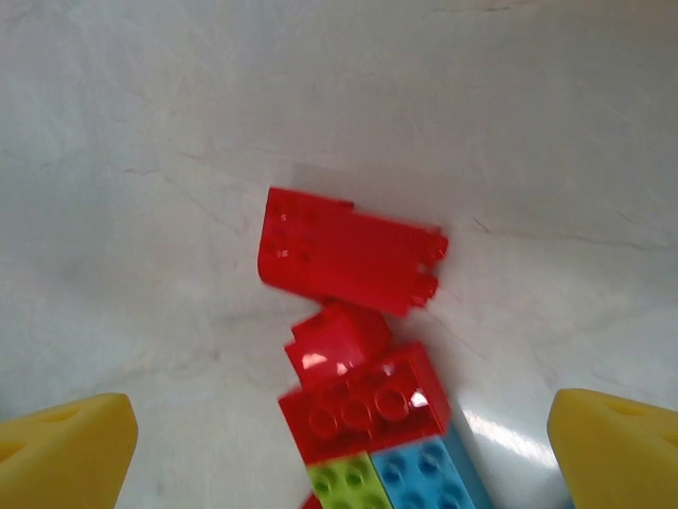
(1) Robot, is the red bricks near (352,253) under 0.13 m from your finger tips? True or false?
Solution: True
